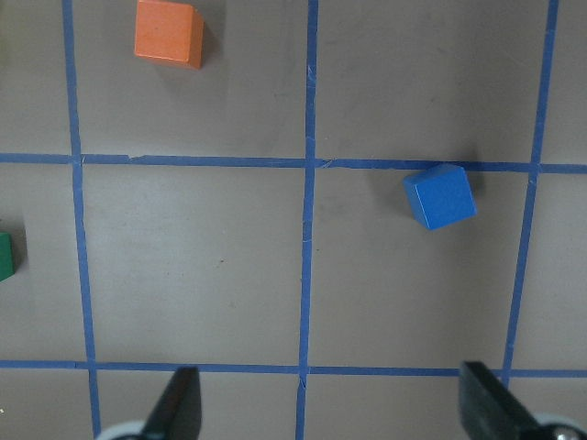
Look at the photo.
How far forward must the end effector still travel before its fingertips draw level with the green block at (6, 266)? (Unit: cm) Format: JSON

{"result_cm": 29.9}

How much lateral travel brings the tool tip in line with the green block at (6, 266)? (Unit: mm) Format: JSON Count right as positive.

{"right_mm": -327}

